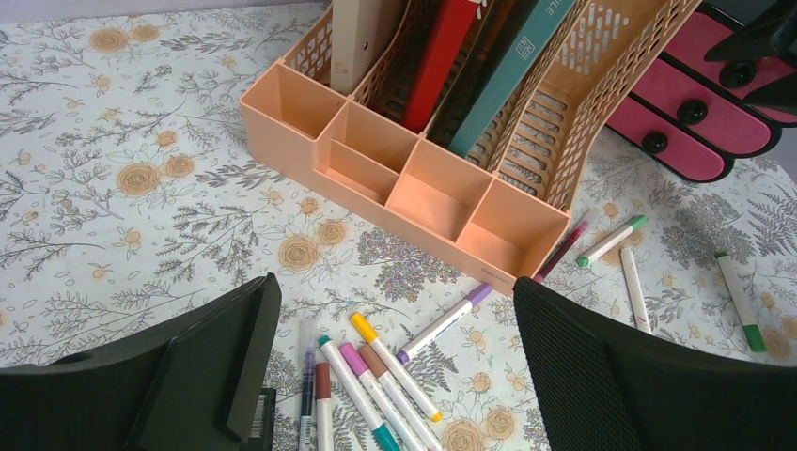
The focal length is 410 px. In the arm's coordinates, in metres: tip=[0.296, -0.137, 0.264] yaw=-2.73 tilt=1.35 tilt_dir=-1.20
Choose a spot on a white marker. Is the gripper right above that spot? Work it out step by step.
White marker: pixel (474, 298)
Where the gripper would land: (345, 371)
Gap right in the picture ≈ 0.126 m
Gap up in the picture ≈ 0.075 m
Picture right, in the arm's axes = (cos(yaw), sin(yaw)) = (cos(-2.73), sin(-2.73)) = (-0.916, -0.400)
Picture up, in the arm's axes = (-sin(yaw), cos(yaw)) = (0.400, -0.916)
Move = gap right × picture right + gap up × picture up = 0.126 × (-0.916, -0.400) + 0.075 × (0.400, -0.916) = (-0.085, -0.119) m
Goal = tip + move = (0.296, -0.137) + (-0.085, -0.119) = (0.211, -0.256) m
Distance to move = √((-0.085)² + (-0.119)²) = 0.146 m
Lined up (within 0.02 m)? 0.146 ≥ 0.02, so no
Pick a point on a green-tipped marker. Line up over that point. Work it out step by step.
Green-tipped marker: pixel (590, 256)
Where the gripper would land: (345, 371)
Gap right in the picture ≈ 0.272 m
Gap up in the picture ≈ 0.132 m
Picture right, in the arm's axes = (cos(yaw), sin(yaw)) = (cos(-2.73), sin(-2.73)) = (-0.916, -0.400)
Picture up, in the arm's axes = (-sin(yaw), cos(yaw)) = (0.400, -0.916)
Move = gap right × picture right + gap up × picture up = 0.272 × (-0.916, -0.400) + 0.132 × (0.400, -0.916) = (-0.196, -0.230) m
Goal = tip + move = (0.296, -0.137) + (-0.196, -0.230) = (0.100, -0.367) m
Distance to move = √((-0.196)² + (-0.230)²) = 0.302 m
Lined up before moving (within 0.02 m)? 0.302 ≥ 0.02, so no
